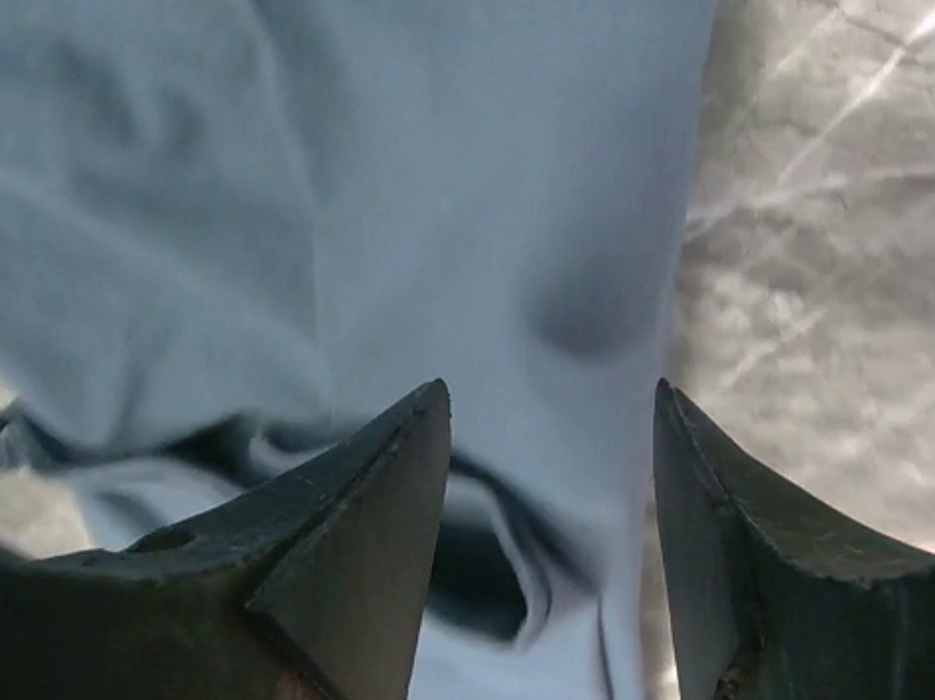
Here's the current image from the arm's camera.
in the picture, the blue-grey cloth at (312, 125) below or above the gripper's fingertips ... above
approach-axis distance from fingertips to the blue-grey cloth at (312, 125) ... 6.6cm
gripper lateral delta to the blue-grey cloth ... 5.7cm left
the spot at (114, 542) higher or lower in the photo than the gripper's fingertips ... lower
